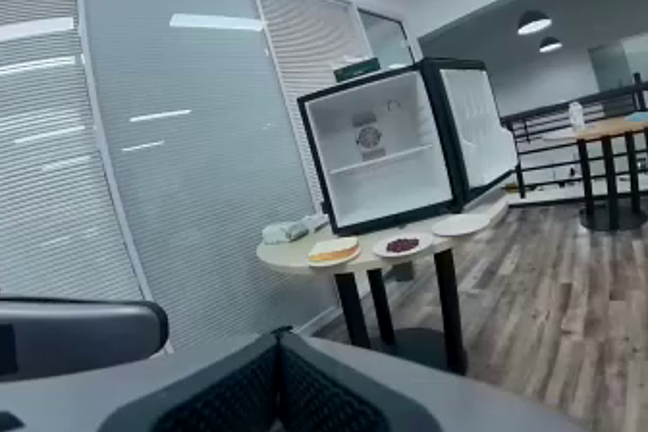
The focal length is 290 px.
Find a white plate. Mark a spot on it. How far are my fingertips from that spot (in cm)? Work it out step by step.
Where the fingertips would meet: at (266, 333), depth ≈ 10.7 cm
White plate: at (425, 238), depth ≈ 70.9 cm
Ahead = object depth - fingertip depth = 70.9 - 10.7 = 60.2 cm
Right of the fingertips ≈ 37.0 cm
Down from the fingertips ≈ 5.6 cm
Straight-line distance = √(ahead² + right² + down²) = √(60.2² + 37.0² + 5.6²) = 70.9 cm
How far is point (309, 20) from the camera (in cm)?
209.8
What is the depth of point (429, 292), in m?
1.798
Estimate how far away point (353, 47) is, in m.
2.387
